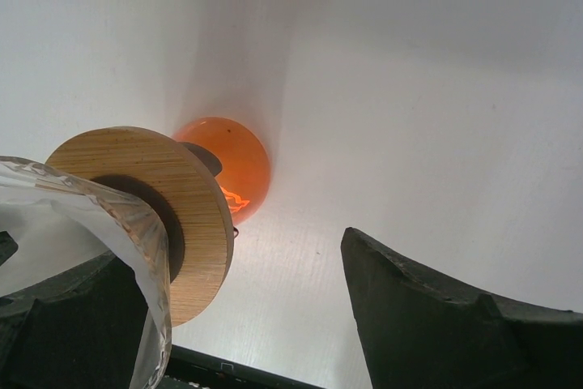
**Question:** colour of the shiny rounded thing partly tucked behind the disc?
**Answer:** It's orange.

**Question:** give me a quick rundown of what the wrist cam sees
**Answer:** A round wood-grain disc sits left of centre, with a clear, faceted see-through piece in front of it at the left edge. A glossy rounded object peeks out from behind the disc. The pale surface to the right is mostly empty apart from the gripper.

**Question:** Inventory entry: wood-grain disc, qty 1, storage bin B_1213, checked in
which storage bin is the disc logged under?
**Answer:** It's logged under bin B_1213.

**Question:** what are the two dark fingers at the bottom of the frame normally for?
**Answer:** They're gripper fingers, used to grasp and hold objects.

**Question:** what's the side-to-side gap from the fingers to the wooden collar at (176, 203)
[cm] Round it.
**Answer:** left: 3cm

